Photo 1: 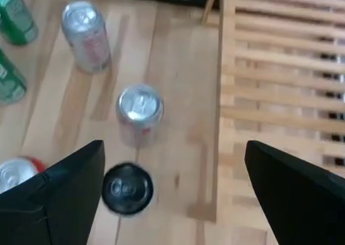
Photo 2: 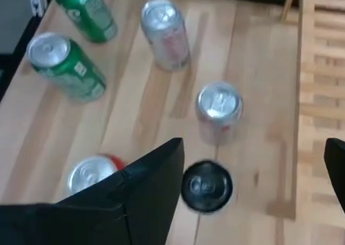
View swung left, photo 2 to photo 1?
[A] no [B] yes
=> A
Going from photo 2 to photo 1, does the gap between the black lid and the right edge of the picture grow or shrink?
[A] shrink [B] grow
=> B
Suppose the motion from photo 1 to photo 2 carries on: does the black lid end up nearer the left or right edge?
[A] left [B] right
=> B
